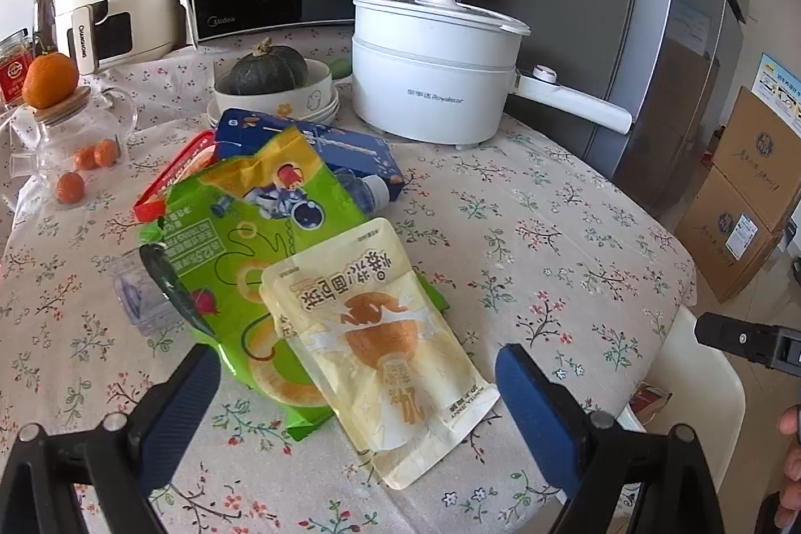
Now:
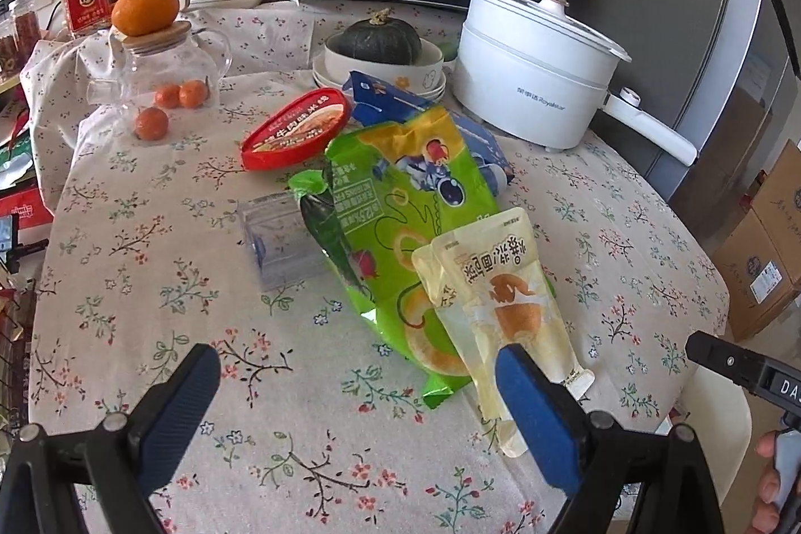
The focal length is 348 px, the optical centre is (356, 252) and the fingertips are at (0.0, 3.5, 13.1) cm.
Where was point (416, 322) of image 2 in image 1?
[263, 355]
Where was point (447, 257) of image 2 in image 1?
[281, 286]
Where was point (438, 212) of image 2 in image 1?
[291, 239]
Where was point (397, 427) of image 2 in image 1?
[265, 459]
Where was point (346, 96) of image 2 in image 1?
[214, 137]
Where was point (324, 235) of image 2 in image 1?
[168, 279]
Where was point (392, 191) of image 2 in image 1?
[238, 226]
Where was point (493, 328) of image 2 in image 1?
[341, 354]
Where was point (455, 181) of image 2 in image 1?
[312, 203]
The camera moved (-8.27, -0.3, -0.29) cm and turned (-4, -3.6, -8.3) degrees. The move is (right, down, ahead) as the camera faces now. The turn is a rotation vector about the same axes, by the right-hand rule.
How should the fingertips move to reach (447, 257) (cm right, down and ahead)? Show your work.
In image 1: (281, 286)
Lens distortion: small
Corrected for the turn = (281, 286) rotated by (4, 3.6, 8.3) degrees = (301, 252)
Disparity in x = 301 - 447 = -146 px
Pixels from centre = 301 - 356 = -55 px
Depth = (focal length × move right - pixels from centre × move ahead) / disparity = (348 × (-8.27) - (-55) × (-0.29)) / (-146) = (-2877.96 - 15.95) / (-146) = -2893.91 / (-146) = 19.8 cm
Right of the camera = (x - centre x) × depth / focal length = (447 - 356) × 19.8 / 348 = 5.2 cm
Down from the camera = (y - centre y) × depth / focal length = (257 - 252) × 19.8 / 348 = 0.3 cm
Offset = (right, down, depth) - fingertips = (5.2, 0.3, 19.8) - (0.0, 3.5, 13.1) = (5.2, -3.2, 6.7) cm
Between the fingers? no
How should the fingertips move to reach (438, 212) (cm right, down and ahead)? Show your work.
In image 1: (291, 239)
Lens distortion: small
Corrected for the turn = (291, 239) rotated by (4, 3.6, 8.3) degrees = (317, 207)
Disparity in x = 317 - 438 = -121 px
Pixels from centre = 317 - 356 = -39 px
Depth = (focal length × move right - pixels from centre × move ahead) / disparity = (348 × (-8.27) - (-39) × (-0.29)) / (-121) = (-2877.96 - 11.31) / (-121) = -2889.27 / (-121) = 23.9 cm
Right of the camera = (x - centre x) × depth / focal length = (438 - 356) × 23.9 / 348 = 5.6 cm
Down from the camera = (y - centre y) × depth / focal length = (212 - 252) × 23.9 / 348 = -2.7 cm
Offset = (right, down, depth) - fingertips = (5.6, -2.7, 23.9) - (0.0, 3.5, 13.1) = (5.6, -6.2, 10.8) cm
Between the fingers? no
